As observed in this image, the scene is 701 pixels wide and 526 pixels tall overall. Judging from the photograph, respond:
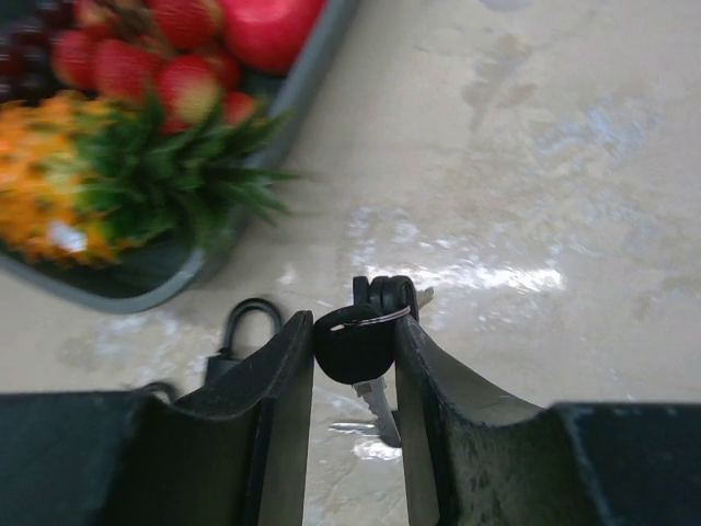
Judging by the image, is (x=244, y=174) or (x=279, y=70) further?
(x=279, y=70)

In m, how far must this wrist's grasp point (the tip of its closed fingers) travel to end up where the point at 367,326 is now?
0.013

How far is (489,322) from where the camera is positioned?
27.3 centimetres

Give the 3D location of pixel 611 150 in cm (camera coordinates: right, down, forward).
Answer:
(16.3, -7.7, 27.5)

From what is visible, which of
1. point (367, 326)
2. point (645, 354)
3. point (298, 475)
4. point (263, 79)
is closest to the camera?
point (298, 475)

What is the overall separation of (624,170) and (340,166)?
18.6cm

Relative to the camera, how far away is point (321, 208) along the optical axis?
29.8cm

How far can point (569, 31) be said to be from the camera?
0.950 ft

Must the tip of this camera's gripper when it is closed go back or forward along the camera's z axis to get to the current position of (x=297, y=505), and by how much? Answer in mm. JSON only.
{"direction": "back", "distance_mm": 53}

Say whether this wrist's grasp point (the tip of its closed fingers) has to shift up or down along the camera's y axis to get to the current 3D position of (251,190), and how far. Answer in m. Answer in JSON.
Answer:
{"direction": "up", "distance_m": 0.060}

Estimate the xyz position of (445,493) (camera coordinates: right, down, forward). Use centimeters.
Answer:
(1.3, 3.4, 6.5)

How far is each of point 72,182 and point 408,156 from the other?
198 mm

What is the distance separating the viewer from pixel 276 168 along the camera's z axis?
0.294 m

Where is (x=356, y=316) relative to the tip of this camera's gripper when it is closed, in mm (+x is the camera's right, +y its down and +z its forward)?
(1, -3, -8)

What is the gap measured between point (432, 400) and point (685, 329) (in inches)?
10.17

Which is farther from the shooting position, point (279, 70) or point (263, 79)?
point (263, 79)

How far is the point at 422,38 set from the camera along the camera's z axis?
11.98 inches

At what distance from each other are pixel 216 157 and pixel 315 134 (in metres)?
0.100

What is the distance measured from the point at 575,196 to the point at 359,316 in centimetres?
20.2

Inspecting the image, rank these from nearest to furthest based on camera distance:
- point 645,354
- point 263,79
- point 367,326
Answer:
point 367,326
point 645,354
point 263,79

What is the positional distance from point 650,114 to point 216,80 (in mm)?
276

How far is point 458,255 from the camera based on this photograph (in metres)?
0.281

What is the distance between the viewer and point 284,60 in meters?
0.270

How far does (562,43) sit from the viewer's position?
0.289 m

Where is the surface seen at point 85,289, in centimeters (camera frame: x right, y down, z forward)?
(-16.1, 1.2, 25.1)

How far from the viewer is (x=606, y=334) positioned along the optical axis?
26.2cm

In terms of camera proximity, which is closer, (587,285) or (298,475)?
(298,475)
